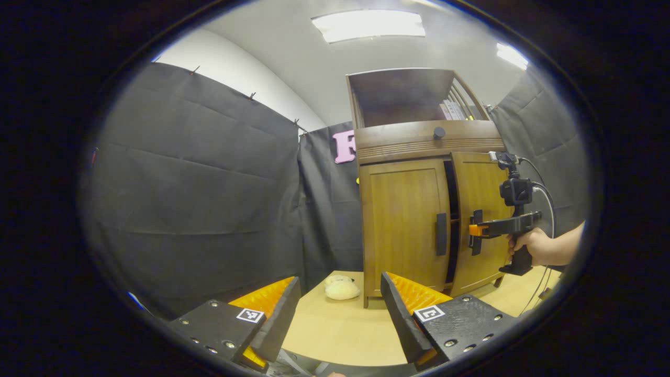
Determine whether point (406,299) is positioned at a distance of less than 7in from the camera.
yep
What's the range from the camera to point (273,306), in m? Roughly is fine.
about 0.08m
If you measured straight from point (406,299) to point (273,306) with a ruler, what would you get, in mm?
about 87mm
